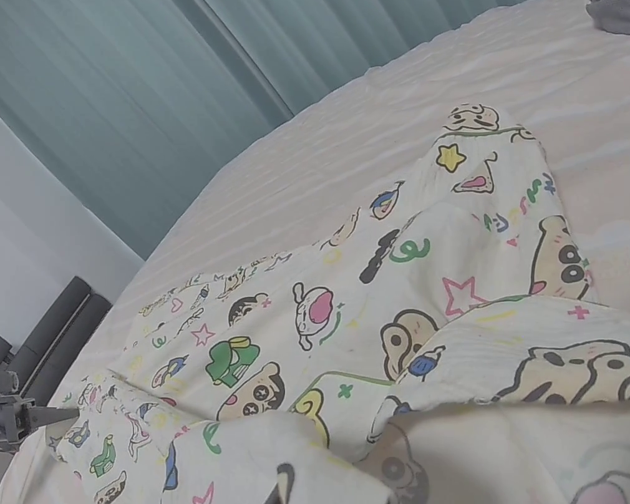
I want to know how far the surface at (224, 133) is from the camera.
Looks like 158.4 cm.

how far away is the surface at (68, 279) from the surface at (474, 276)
Roughly 247.1 cm.

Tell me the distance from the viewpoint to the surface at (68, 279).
Around 187.0 cm.

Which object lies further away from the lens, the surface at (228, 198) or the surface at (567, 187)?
The surface at (228, 198) sits farther back.

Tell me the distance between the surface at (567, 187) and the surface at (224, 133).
They're about 163.8 cm apart.

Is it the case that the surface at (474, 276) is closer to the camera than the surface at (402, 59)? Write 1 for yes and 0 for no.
1

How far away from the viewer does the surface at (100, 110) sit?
158.2 cm.

